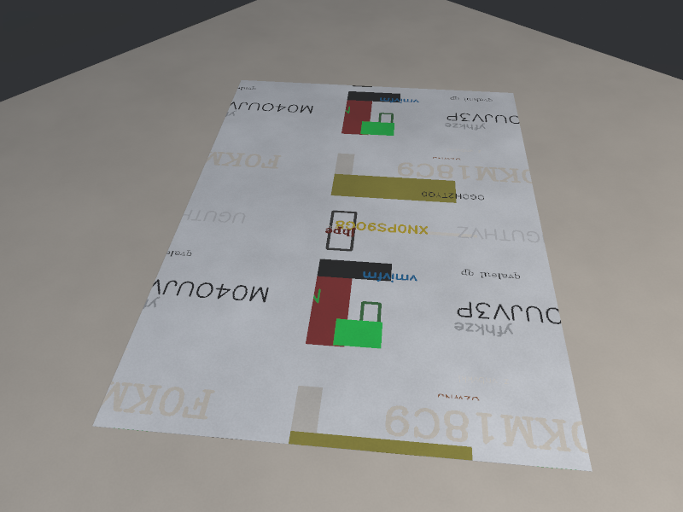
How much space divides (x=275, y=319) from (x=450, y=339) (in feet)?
0.284

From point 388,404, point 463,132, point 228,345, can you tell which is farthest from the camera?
point 463,132

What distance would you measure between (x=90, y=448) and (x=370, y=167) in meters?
0.229

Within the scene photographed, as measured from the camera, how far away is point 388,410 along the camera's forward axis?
0.257 meters

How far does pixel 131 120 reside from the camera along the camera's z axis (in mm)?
419

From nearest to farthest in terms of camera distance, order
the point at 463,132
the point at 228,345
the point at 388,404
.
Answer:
1. the point at 388,404
2. the point at 228,345
3. the point at 463,132

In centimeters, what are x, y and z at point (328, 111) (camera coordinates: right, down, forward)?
(-1.0, -10.6, 42.7)

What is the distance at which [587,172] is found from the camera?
1.232 feet

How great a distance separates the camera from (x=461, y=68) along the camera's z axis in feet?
1.546

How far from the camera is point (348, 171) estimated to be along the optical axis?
0.376 m

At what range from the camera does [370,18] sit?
538mm

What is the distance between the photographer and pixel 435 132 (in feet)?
1.336

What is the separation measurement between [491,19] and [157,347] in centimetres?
42.9

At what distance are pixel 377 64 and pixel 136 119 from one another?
0.195 meters

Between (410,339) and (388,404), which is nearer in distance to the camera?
(388,404)

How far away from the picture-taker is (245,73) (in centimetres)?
46.6

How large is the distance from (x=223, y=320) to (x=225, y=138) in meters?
0.160

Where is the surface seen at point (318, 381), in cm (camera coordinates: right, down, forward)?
(-1.0, 5.7, 26.7)

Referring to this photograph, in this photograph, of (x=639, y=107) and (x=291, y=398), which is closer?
(x=291, y=398)

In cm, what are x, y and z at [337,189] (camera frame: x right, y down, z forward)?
(-0.2, -4.1, 36.4)

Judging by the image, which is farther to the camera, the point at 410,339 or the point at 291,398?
the point at 410,339

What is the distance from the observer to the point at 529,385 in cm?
26.6

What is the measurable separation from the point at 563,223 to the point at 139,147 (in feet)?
0.910
